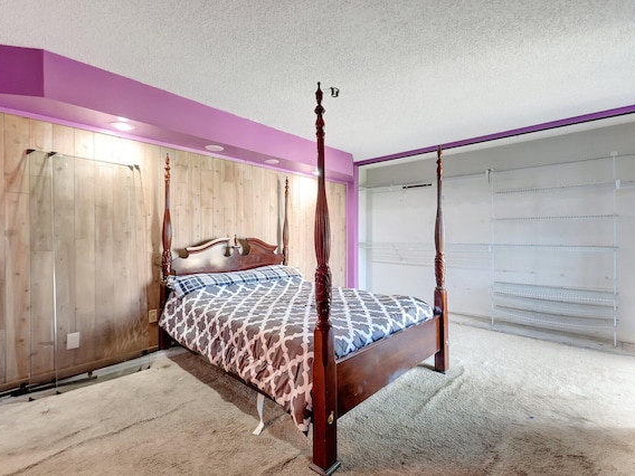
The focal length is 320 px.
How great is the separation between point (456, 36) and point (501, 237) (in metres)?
2.91

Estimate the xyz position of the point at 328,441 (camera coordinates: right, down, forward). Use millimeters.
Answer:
(54, 994, 1557)

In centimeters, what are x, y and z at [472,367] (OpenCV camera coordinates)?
(135, 112, 274)

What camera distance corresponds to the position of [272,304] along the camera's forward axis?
2590mm

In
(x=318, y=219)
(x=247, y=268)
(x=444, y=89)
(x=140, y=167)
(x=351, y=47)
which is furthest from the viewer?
(x=247, y=268)

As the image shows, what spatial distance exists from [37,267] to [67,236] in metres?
0.31

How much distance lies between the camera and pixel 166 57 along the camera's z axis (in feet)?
7.23

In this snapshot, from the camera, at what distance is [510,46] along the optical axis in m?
2.00

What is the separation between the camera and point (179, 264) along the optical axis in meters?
3.21

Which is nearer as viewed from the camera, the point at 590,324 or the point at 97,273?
the point at 97,273

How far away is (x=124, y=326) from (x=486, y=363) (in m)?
3.29

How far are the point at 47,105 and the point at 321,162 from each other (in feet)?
6.87

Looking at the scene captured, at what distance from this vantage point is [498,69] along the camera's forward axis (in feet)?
7.49

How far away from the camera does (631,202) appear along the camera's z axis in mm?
3209

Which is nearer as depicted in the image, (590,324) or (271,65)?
(271,65)

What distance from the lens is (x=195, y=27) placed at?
6.17 feet

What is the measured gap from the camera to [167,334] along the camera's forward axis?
3163mm

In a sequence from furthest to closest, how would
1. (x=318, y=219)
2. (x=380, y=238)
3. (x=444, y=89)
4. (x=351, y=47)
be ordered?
1. (x=380, y=238)
2. (x=444, y=89)
3. (x=351, y=47)
4. (x=318, y=219)

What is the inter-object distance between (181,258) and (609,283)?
451 centimetres

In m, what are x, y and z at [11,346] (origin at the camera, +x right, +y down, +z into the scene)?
(-2.25, 0.80, 2.43)

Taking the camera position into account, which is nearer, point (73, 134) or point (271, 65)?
point (271, 65)

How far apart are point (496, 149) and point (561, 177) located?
824 mm

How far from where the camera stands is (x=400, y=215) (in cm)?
508
